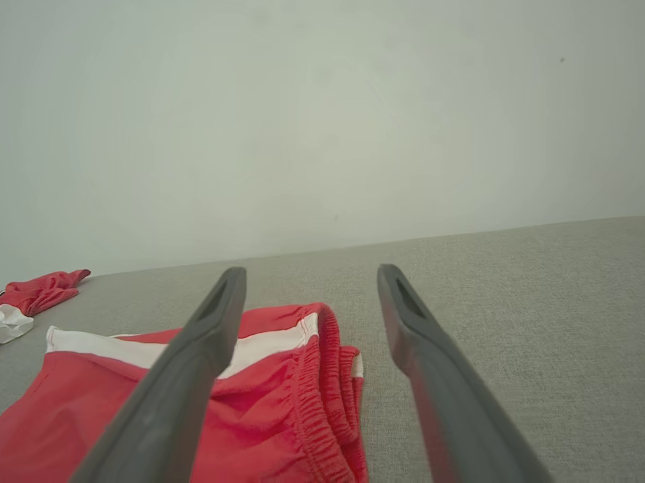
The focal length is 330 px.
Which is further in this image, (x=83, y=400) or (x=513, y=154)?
(x=513, y=154)

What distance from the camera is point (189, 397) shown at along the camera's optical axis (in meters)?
0.07

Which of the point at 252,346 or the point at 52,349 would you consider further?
the point at 52,349

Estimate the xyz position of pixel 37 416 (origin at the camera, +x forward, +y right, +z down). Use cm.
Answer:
(24.7, -23.2, 14.2)

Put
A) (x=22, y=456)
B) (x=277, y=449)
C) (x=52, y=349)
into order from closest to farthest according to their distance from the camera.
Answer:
(x=277, y=449) < (x=22, y=456) < (x=52, y=349)

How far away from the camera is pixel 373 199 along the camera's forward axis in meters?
0.62

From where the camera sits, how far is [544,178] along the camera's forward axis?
55.4 centimetres

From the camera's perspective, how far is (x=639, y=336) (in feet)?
0.75

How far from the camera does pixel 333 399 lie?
0.626 feet

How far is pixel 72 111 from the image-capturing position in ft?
2.25

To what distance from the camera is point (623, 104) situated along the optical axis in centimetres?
49.6

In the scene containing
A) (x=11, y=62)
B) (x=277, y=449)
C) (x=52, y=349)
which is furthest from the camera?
(x=11, y=62)

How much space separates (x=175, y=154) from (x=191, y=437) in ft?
2.28

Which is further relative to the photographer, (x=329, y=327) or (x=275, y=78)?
(x=275, y=78)

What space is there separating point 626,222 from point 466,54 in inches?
13.10

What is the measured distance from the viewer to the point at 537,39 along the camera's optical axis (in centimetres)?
49.4

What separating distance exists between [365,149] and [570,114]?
32.3cm

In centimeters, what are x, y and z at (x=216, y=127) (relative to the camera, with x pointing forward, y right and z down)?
(63.6, -20.1, -21.5)

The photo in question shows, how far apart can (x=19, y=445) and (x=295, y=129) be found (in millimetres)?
553

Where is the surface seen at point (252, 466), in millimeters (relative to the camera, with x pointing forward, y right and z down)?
(163, -37, 119)

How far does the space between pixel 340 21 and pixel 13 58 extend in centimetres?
68.4

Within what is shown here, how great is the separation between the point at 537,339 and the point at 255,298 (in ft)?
0.93

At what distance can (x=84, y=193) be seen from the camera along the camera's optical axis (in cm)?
74.9
